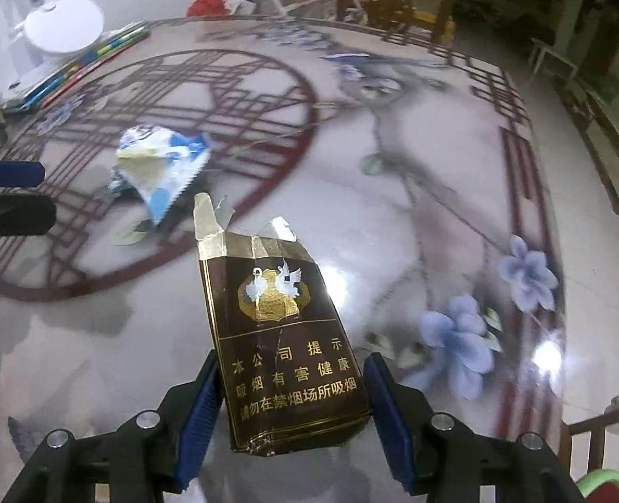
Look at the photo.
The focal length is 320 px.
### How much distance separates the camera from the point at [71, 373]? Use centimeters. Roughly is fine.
about 14 centimetres

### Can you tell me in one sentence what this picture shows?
A torn-open brown and gold cigarette pack is at the gripper's fingers above a table decorated with blue flowers, with a crumpled blue and white wrapper nearby.

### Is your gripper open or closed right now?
Partly open, around a pack

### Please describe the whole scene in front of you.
I'm looking down at a glossy table printed with blue flowers, branches and a dark red lattice pattern, with my black gripper fingers on either side of a torn-open dark brown pack with gold Chinese writing. A crumpled blue and white wrapper lies behind it, and there are some colourful pencil-like sticks and a round white object at the upper left. A tiled floor and wooden furniture are visible beyond the table.

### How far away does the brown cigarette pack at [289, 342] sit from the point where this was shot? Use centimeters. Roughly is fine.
about 10 centimetres

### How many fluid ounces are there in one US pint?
16 fluid ounces

